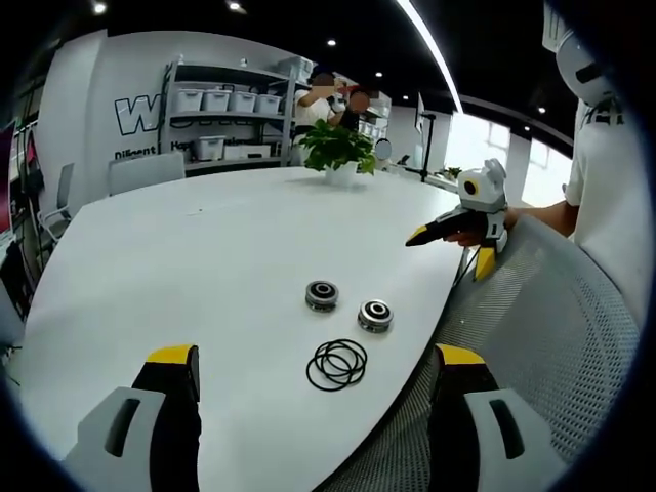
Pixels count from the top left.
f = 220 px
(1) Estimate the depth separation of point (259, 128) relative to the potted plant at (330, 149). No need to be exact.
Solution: about 1.6 meters
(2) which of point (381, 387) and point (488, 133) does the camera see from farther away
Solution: point (488, 133)
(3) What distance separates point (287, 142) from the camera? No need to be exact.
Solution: about 2.4 meters
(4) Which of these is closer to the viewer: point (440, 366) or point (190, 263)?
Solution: point (440, 366)
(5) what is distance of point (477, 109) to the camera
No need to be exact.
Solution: about 3.3 meters
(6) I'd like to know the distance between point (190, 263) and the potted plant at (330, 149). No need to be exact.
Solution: about 0.8 meters
